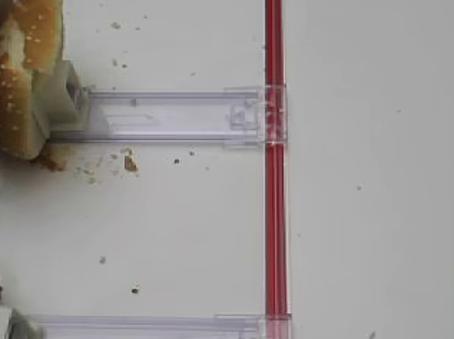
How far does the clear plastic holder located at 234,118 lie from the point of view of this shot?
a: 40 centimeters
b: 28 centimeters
a
